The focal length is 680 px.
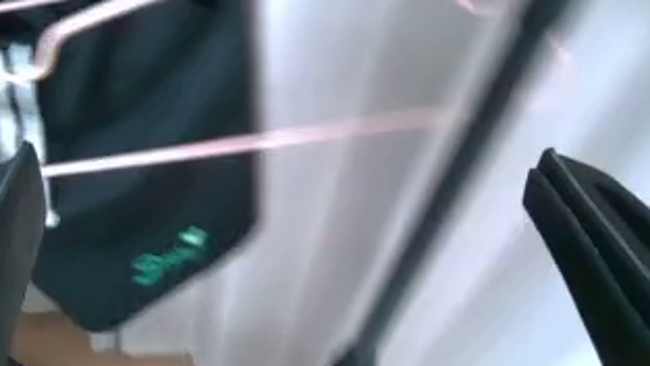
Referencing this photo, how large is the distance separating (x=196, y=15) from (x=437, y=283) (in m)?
0.481

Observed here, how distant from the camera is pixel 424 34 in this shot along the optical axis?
634mm

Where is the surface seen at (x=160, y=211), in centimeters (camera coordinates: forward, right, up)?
(66.9, -16.6, -2.8)

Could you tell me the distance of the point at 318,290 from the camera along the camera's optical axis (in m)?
0.988

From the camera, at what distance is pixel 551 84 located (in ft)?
1.962

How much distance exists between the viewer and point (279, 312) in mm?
1076

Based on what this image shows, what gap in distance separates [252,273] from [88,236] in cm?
35.9

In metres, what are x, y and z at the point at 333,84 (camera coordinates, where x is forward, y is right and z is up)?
(0.735, 0.007, 0.105)

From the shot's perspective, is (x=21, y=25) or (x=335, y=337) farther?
(x=335, y=337)

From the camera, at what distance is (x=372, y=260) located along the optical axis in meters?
0.824

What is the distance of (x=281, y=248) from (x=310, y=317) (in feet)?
0.532

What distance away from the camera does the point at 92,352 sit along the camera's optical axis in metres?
1.326

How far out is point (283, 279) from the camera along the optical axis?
100.3 centimetres

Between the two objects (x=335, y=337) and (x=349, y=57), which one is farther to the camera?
(x=335, y=337)

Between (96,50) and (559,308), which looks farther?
(559,308)

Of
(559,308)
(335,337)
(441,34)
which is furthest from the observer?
(335,337)

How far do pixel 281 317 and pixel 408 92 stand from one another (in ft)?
1.754

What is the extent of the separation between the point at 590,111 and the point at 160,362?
1.014 metres

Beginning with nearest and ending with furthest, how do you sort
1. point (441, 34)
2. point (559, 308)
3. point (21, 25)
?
point (21, 25) → point (441, 34) → point (559, 308)

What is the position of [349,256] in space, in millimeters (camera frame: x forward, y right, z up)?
(876, 30, -95)

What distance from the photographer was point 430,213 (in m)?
0.385

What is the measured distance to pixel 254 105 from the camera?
63.1 cm

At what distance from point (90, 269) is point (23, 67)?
11.40 inches
